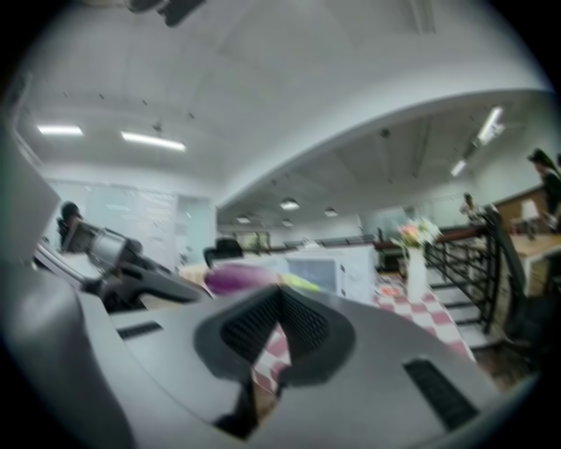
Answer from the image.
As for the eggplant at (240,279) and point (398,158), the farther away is point (398,158).
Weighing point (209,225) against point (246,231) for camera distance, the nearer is point (209,225).
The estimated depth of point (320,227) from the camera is 5.33 m.
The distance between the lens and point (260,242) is 5.41 m.
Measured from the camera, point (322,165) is 3.52 m away.
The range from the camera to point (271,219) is 5.64 m.
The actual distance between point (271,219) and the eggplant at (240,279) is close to 5.50 m.
